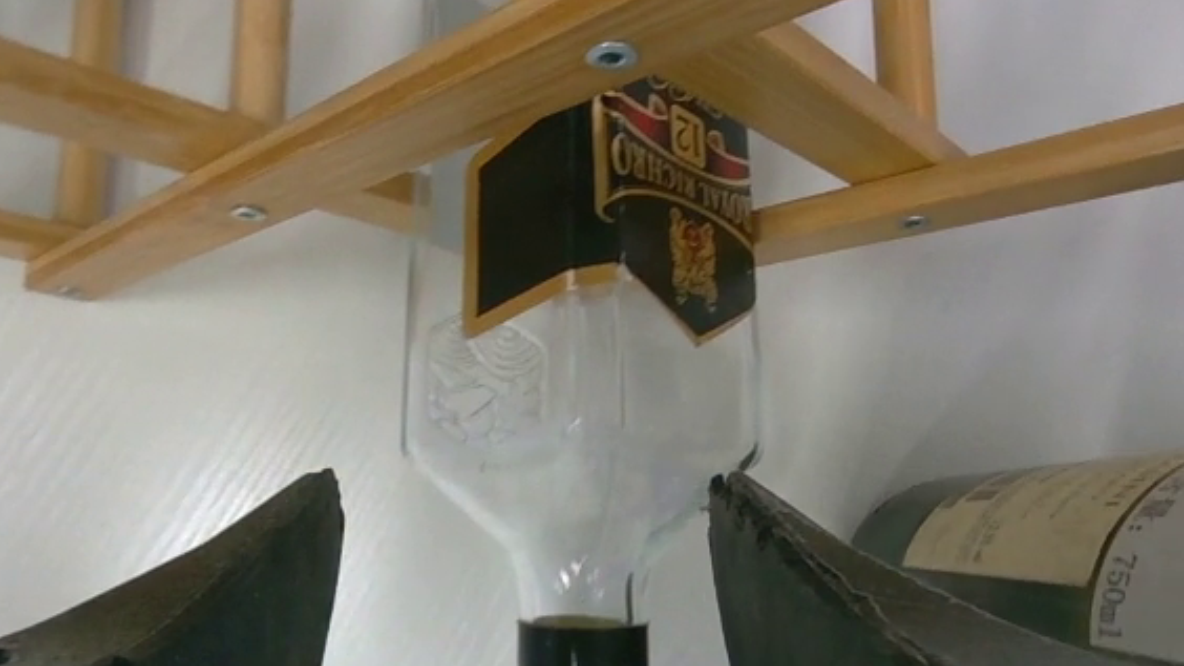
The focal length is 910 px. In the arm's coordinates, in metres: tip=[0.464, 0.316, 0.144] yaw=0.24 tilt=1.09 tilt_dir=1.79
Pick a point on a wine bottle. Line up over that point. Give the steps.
Wine bottle: at (584, 358)
Where the gripper would land: (519, 506)
Error right in the image: about 0.012 m
Error up in the image: about 0.027 m
Image right, in the arm's axes = (cos(yaw), sin(yaw)) = (cos(0.24), sin(0.24)) = (0.971, 0.238)
Image up, in the arm's axes = (-sin(yaw), cos(yaw)) = (-0.238, 0.971)
Move = error right * image right + error up * image up = 0.012 * (0.971, 0.238) + 0.027 * (-0.238, 0.971) = (0.005, 0.029) m
New position = tip + move = (0.464, 0.316) + (0.005, 0.029) = (0.469, 0.345) m
Length of the move = sqrt(0.005^2 + 0.029^2) = 0.029 m
Lined up already (within 0.02 m)? 0.029 >= 0.02, so no
